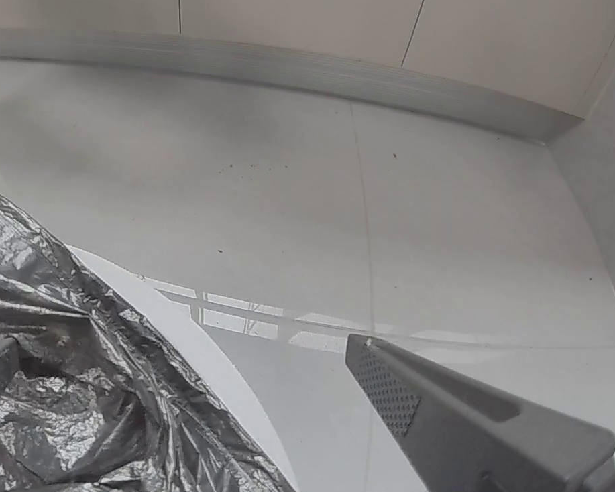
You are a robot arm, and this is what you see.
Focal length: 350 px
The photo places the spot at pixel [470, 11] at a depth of 47.2 cm.
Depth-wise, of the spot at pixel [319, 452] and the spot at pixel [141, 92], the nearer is the spot at pixel [319, 452].
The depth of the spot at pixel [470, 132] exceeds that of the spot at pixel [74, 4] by 28.9 cm.
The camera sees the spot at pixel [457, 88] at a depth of 63.5 cm.
